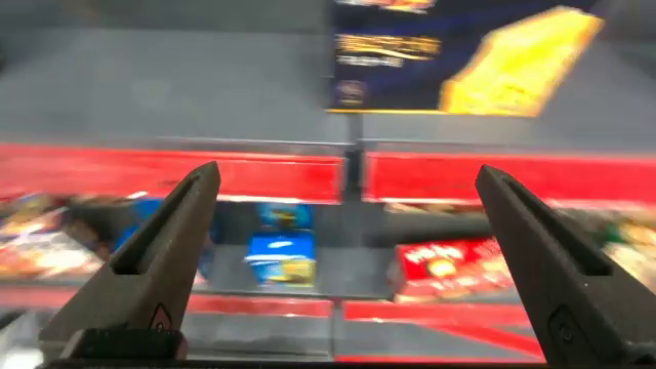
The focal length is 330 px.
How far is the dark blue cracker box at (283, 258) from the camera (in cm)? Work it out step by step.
Real size ≈ 9.8 cm
Edges: (245, 258), (314, 258)
Size in the image = 314 - 245 = 69 px
Distance = focal length · real size / size in the image = 330 · 9.8 / 69 = 46.9 cm
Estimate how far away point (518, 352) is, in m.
0.796
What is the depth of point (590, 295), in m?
0.071
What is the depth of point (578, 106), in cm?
25.0
